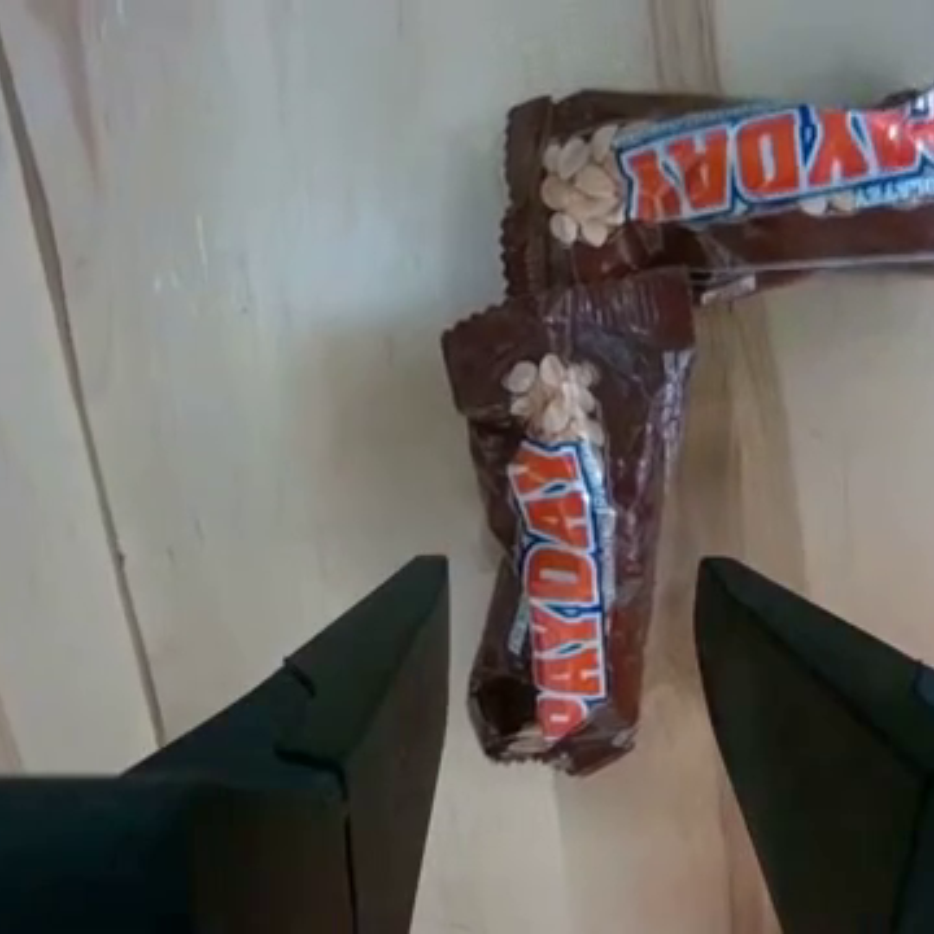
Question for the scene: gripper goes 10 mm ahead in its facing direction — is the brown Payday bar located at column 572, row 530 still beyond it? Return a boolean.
True
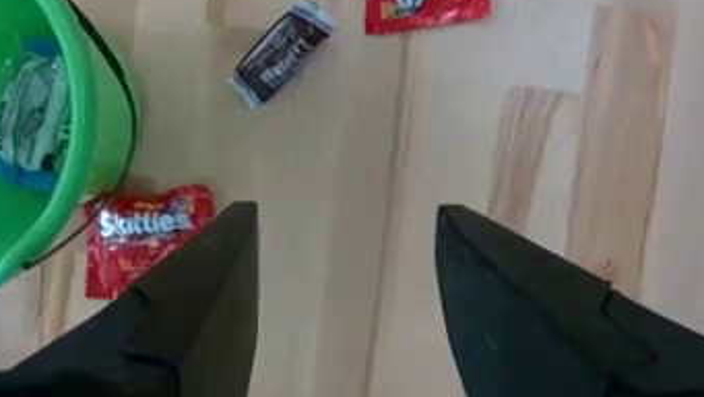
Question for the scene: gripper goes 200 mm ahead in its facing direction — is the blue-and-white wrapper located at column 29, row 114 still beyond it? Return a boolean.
True
